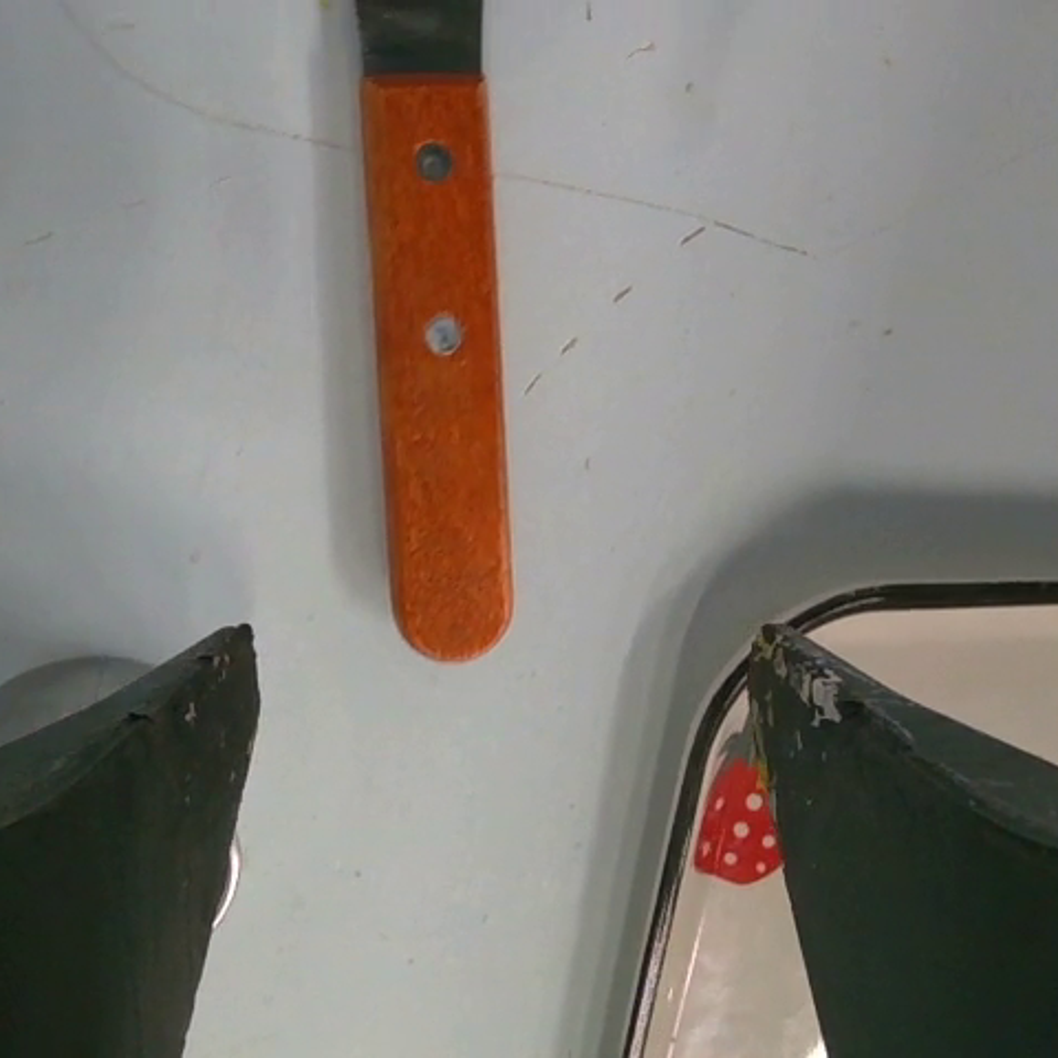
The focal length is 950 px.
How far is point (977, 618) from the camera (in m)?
0.255
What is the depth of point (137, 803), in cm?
10.2
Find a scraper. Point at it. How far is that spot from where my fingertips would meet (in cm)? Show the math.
Where the fingertips would meet: pixel (500, 652), depth: about 14.9 cm
Scraper: pixel (437, 375), depth: about 18.3 cm
Ahead = object depth - fingertip depth = 18.3 - 14.9 = 3.4 cm
Right of the fingertips: about -1.3 cm
Down from the fingertips: about -4.9 cm
Distance = sqrt(ahead^2 + right^2 + down^2) = sqrt(3.4^2 + (-1.3)^2 + (-4.9)^2) = 6.1 cm
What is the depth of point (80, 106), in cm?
16.2
